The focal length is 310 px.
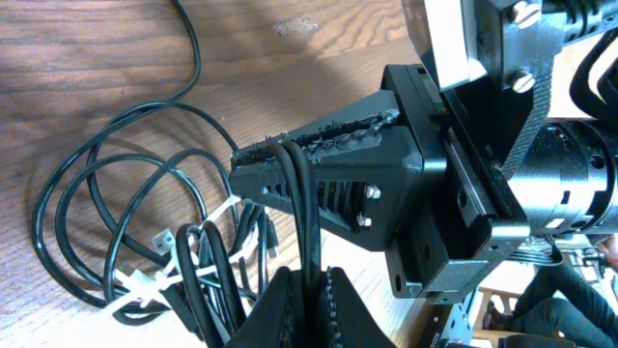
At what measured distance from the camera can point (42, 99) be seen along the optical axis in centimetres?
19.4

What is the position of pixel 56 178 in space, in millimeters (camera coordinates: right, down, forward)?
(-150, 2, 183)

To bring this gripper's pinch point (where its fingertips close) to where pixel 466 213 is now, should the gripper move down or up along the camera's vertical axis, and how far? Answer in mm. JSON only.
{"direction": "up", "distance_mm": 21}

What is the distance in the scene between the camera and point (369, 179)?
121 mm

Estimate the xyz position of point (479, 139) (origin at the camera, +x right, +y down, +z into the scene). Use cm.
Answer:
(6.4, -1.3, 11.9)

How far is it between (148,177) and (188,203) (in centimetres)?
3.5

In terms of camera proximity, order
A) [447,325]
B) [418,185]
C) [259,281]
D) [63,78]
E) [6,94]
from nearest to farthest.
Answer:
1. [418,185]
2. [6,94]
3. [63,78]
4. [259,281]
5. [447,325]

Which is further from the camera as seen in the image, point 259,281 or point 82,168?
point 259,281

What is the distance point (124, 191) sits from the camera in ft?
0.705

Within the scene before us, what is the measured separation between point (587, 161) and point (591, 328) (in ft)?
6.471

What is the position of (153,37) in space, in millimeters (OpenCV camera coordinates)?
(-128, -111, 252)

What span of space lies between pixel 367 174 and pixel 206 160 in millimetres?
180

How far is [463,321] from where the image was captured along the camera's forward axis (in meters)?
0.452

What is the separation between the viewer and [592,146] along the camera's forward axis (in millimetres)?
132

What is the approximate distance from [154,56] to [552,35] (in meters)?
0.259

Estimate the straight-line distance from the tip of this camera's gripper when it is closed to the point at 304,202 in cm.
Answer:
2.6

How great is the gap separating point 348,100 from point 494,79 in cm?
33.8

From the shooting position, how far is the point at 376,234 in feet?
0.462

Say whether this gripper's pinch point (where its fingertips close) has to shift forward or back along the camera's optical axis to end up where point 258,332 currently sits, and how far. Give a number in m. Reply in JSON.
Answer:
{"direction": "back", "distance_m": 0.036}

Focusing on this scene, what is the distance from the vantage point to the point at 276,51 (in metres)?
0.348

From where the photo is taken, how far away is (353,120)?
0.136m

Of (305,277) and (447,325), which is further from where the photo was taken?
(447,325)

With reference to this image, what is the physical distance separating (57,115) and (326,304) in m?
0.215

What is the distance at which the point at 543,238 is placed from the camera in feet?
0.460

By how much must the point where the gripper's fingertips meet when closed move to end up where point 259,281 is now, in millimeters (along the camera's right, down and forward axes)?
(-41, 53, 159)

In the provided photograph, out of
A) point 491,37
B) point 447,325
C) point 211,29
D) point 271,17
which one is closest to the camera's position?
point 491,37
